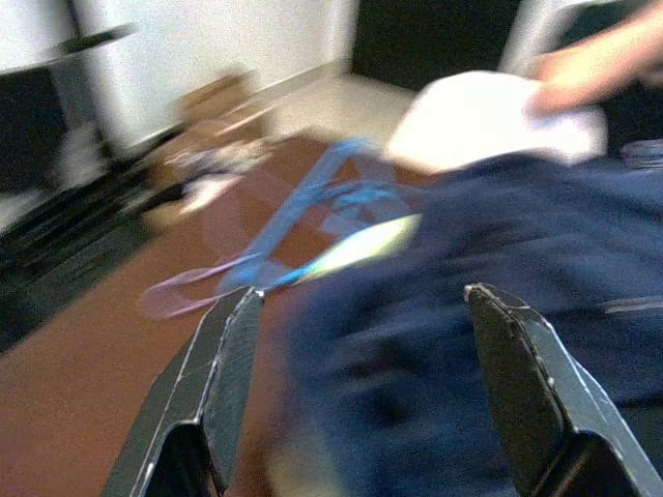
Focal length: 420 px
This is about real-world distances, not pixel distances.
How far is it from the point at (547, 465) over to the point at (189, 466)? Estimated: 6.0 centimeters.
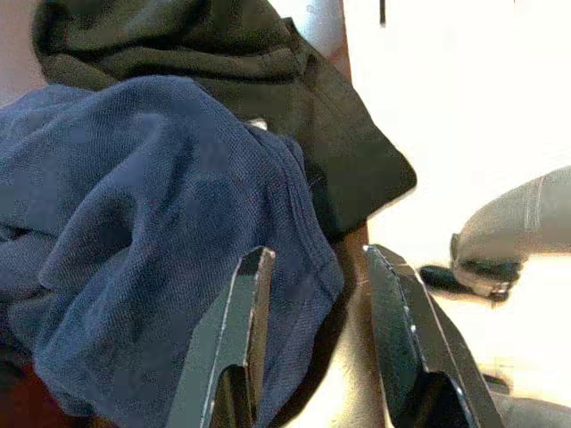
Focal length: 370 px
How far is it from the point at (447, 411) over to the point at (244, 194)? Estimated: 10.2 centimeters.
